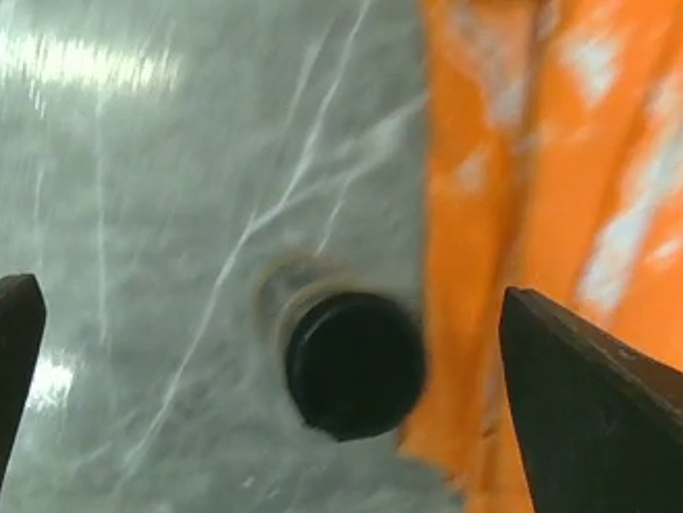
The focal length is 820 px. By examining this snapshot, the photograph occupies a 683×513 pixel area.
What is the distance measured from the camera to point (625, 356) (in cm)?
11.0

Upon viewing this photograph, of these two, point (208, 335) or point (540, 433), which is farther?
point (208, 335)

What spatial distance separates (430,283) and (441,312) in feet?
0.04

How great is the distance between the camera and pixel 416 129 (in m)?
0.33

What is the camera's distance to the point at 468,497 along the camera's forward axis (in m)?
0.32

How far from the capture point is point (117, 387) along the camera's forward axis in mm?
312

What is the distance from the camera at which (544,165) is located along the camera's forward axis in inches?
11.42

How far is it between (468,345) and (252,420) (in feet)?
0.29

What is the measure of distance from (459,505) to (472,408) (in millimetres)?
53

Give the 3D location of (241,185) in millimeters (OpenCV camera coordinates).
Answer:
(-39, -28, 314)

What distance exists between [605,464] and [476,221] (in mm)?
224

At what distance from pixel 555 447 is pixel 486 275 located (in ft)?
0.67

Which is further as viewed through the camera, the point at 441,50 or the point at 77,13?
the point at 441,50

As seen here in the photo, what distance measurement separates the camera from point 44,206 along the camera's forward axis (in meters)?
0.30

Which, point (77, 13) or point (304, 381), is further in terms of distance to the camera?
point (77, 13)

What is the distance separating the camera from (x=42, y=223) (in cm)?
29.9

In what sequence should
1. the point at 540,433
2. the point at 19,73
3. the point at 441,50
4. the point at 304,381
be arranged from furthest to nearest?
the point at 441,50
the point at 19,73
the point at 304,381
the point at 540,433

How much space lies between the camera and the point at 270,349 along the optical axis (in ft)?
1.06

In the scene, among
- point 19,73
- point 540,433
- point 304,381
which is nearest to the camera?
point 540,433

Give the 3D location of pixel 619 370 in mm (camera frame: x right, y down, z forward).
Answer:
(34, 14, 104)

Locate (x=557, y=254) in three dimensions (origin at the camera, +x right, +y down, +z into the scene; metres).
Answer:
(0.078, -0.001, 0.297)

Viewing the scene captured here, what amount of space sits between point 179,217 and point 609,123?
162mm

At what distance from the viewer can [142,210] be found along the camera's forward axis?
1.006ft
